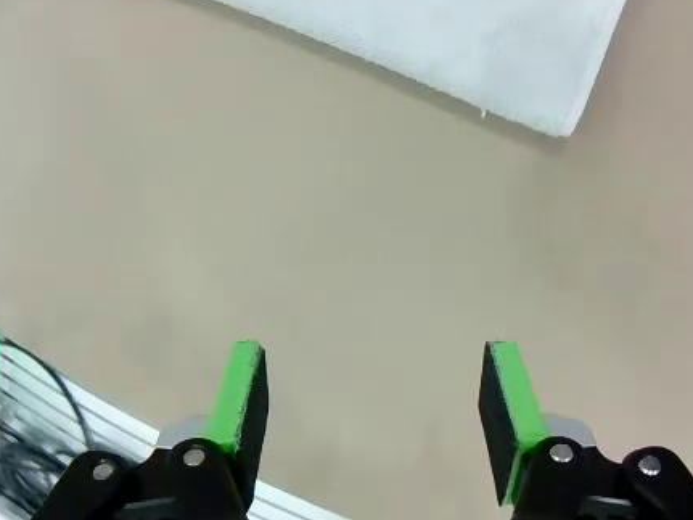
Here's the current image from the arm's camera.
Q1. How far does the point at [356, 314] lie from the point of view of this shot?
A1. 37.6 cm

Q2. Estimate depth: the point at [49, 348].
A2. 44.0 cm

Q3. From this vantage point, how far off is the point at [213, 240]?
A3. 37.9 cm

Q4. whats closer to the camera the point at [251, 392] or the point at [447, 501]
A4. the point at [251, 392]

